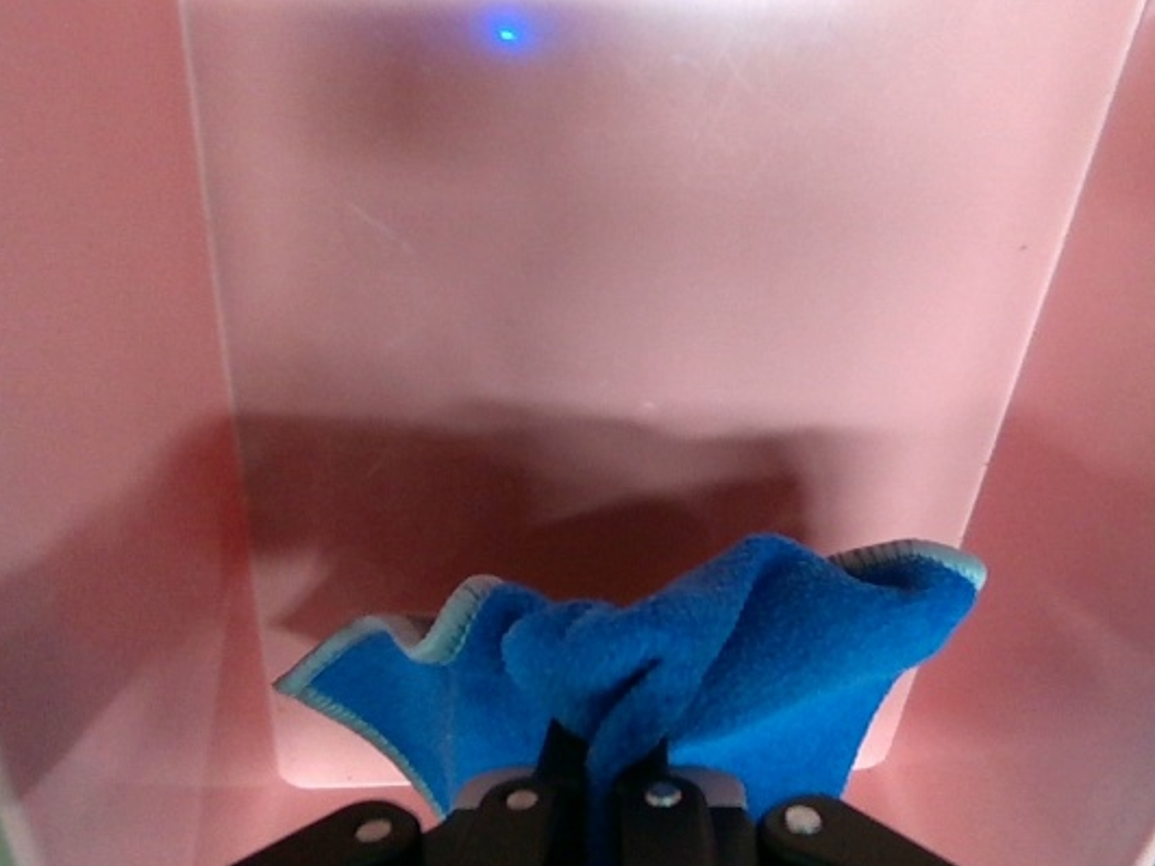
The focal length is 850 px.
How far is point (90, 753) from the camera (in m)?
0.168
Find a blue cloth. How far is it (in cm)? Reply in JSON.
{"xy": [760, 664], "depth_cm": 14.5}
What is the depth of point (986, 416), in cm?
25.5
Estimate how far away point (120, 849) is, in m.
0.184
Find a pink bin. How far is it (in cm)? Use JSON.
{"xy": [575, 240], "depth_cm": 21.2}
